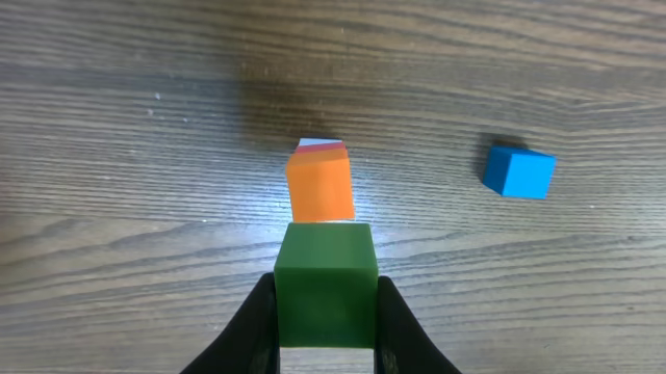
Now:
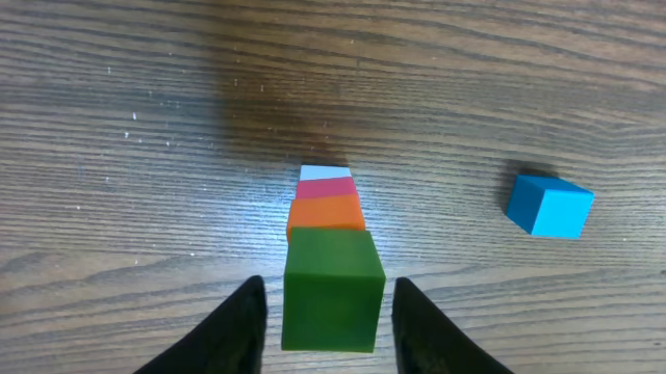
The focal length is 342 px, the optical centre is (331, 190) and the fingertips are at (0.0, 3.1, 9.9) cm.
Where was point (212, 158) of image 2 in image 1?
[223, 133]
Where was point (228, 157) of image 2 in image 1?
[237, 132]
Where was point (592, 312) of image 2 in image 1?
[568, 276]
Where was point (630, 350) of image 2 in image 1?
[606, 314]
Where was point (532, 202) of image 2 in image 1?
[505, 170]
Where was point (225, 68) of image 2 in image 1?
[235, 54]
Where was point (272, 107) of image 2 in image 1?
[274, 87]
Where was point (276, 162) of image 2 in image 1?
[278, 136]
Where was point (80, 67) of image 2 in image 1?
[115, 54]
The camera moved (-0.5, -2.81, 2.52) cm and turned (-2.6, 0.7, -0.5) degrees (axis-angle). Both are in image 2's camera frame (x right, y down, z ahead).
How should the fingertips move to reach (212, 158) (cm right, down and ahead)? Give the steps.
In image 1: (223, 133)
Lens distortion: small
Without the rotation = (223, 133) rotated by (2.6, -0.7, 0.5) degrees = (218, 116)
Shift in y = 116 - 158 = -42 px
Pixels from centre = 116 - 190 = -74 px
Depth = (focal length * move down - pixels from centre * move ahead) / shift = (342 * (-2.81) - (-74) * 2.52) / (-42) = (-961.02 - (-186.48)) / (-42) = -774.54 / (-42) = 18.4 cm
Right of the camera = (x - centre x) * depth / focal length = (212 - 331) * 18.4 / 342 = -6.4 cm
Down from the camera = (y - centre y) * depth / focal length = (158 - 190) * 18.4 / 342 = -1.7 cm
Offset = (right, down, depth) - fingertips = (-6.4, -1.7, 18.4) - (0.0, 3.1, 9.9) = (-6.4, -4.8, 8.5) cm
Between the fingers? no
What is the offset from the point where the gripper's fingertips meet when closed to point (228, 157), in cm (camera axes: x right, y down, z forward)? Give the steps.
In image 1: (237, 132)
Lens distortion: small
Without the rotation = (237, 132) rotated by (2.6, -0.7, 0.5) degrees = (232, 115)
Shift in y = 115 - 157 = -42 px
Pixels from centre = 115 - 190 = -75 px
Depth = (focal length * move down - pixels from centre * move ahead) / shift = (342 * (-2.81) - (-75) * 2.52) / (-42) = (-961.02 - (-189)) / (-42) = -772.02 / (-42) = 18.4 cm
Right of the camera = (x - centre x) * depth / focal length = (228 - 331) * 18.4 / 342 = -5.5 cm
Down from the camera = (y - centre y) * depth / focal length = (157 - 190) * 18.4 / 342 = -1.8 cm
Offset = (right, down, depth) - fingertips = (-5.5, -1.8, 18.4) - (0.0, 3.1, 9.9) = (-5.5, -4.9, 8.5) cm
Between the fingers? no
